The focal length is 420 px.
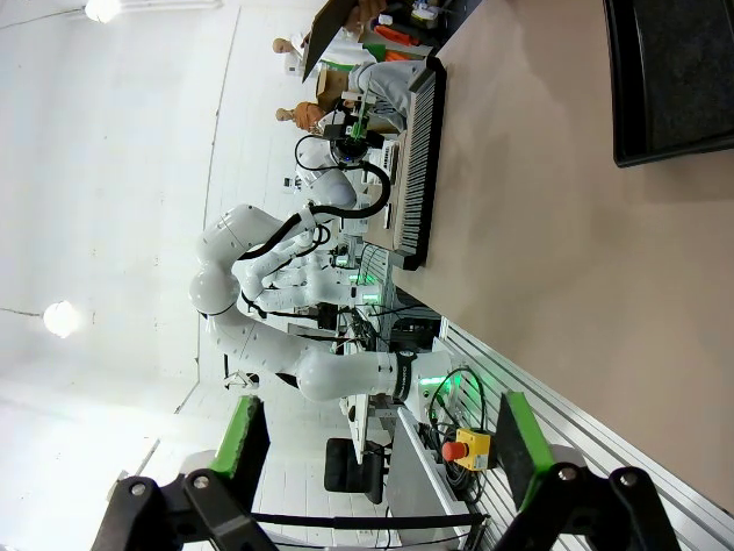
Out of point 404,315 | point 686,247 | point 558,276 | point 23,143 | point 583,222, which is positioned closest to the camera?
point 686,247

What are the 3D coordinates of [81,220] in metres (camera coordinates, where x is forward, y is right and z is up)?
(4.749, -3.896, 0.782)

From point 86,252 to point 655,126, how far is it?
242.74 inches

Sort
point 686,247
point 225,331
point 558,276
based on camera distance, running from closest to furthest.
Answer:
1. point 686,247
2. point 558,276
3. point 225,331

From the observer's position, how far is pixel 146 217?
4993 mm

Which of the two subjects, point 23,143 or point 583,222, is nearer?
point 583,222

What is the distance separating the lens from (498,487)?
71.9cm

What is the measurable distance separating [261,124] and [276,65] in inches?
33.17

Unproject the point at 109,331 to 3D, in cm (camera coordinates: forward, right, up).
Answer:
(514.2, -367.5, -77.9)

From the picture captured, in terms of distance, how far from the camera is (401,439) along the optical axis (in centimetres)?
124.6

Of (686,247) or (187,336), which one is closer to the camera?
(686,247)

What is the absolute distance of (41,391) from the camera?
13.116ft

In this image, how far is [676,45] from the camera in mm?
215

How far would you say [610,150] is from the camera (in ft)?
1.067

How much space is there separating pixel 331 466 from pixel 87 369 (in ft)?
13.895

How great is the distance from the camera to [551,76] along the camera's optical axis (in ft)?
1.403

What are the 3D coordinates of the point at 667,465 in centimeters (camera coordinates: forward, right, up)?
(21.8, 21.2, -13.2)

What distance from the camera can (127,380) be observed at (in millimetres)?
5025

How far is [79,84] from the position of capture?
4337 mm

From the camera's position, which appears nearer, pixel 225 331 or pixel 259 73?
pixel 225 331

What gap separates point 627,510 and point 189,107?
5.769m

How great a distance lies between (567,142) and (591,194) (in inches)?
3.10

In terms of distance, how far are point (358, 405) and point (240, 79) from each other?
175.77 inches
